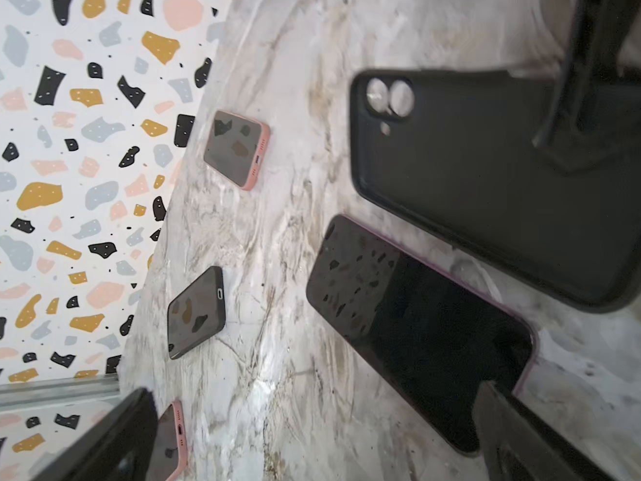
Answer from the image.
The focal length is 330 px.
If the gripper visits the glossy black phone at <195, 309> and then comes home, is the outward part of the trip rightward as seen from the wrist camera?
No
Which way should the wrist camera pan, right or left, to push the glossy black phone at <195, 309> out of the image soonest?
Right
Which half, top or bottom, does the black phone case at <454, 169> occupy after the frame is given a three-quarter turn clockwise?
Top
